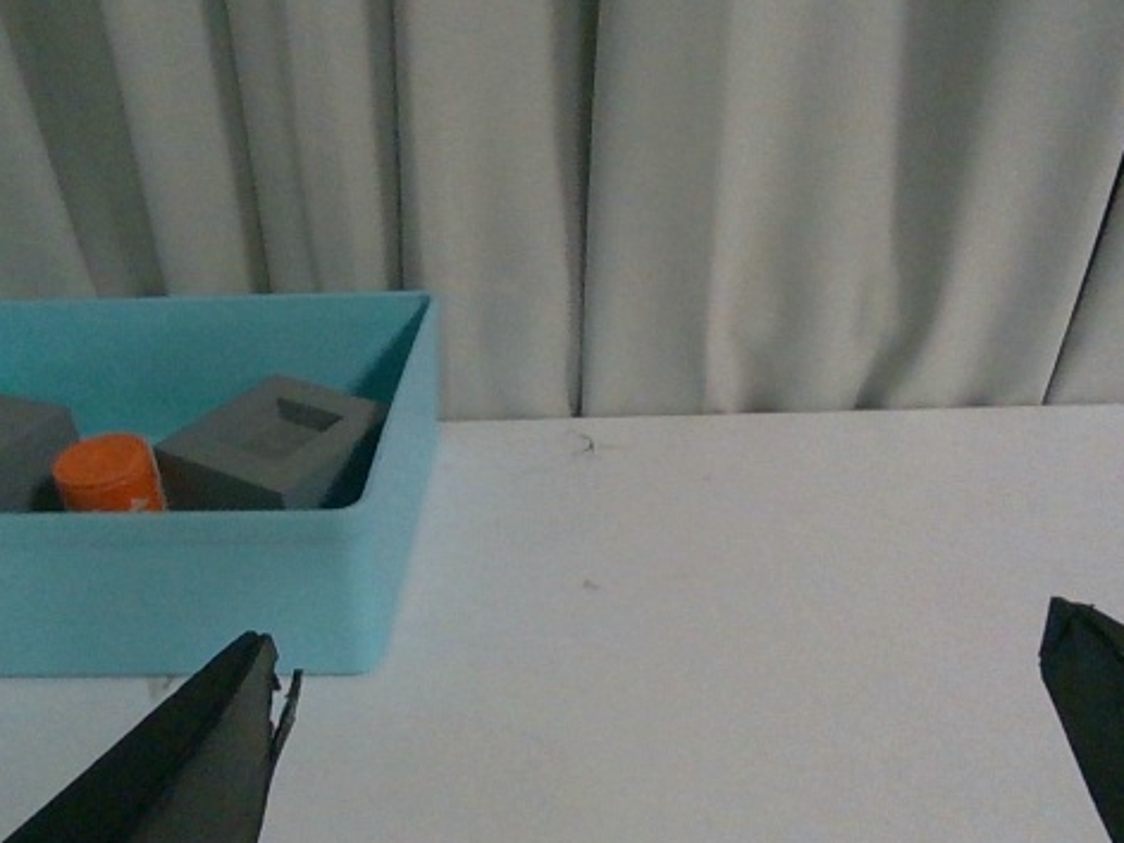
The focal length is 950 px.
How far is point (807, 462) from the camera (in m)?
0.60
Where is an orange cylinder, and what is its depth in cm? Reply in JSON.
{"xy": [106, 474], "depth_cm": 46.0}
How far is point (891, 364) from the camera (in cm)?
64.1
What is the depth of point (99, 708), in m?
0.44
